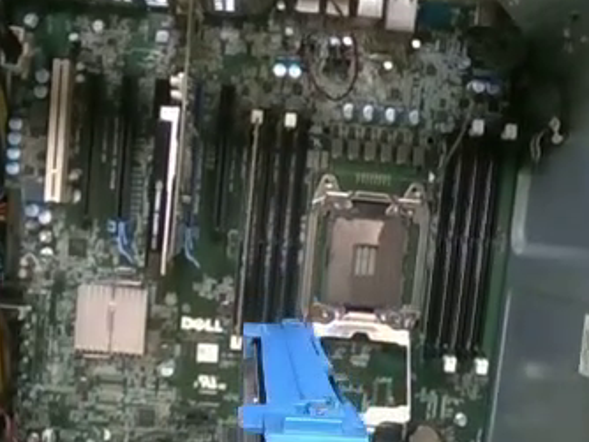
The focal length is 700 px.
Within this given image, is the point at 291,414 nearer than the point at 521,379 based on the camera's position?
Yes

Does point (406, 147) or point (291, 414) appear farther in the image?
point (406, 147)

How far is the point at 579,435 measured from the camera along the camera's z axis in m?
0.341

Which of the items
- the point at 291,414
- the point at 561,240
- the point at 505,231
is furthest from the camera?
the point at 505,231

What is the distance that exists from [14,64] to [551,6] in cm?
29.6

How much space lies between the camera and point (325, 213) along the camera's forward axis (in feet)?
1.455

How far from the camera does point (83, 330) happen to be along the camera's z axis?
0.423 m

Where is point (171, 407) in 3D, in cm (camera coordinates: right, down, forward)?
(-7.9, 12.0, 43.6)

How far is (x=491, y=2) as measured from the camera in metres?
0.427

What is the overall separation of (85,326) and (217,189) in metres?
0.119

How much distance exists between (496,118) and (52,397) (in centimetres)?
33.2

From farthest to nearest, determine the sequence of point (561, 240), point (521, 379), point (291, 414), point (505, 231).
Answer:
point (505, 231) > point (521, 379) > point (561, 240) > point (291, 414)

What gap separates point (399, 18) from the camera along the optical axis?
41.9cm

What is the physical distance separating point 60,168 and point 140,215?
5.6 centimetres

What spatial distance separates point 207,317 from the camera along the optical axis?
439mm

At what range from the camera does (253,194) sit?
438 millimetres

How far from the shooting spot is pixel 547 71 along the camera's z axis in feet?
1.403

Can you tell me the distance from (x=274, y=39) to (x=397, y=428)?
26.0 cm

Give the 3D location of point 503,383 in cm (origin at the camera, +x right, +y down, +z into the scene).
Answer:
(13.2, 10.3, 44.2)

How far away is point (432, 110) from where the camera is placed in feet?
1.477

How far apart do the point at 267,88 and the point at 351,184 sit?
0.079 m

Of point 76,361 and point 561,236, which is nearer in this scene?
point 561,236

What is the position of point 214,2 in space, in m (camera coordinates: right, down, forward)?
(-0.047, -0.126, 0.415)
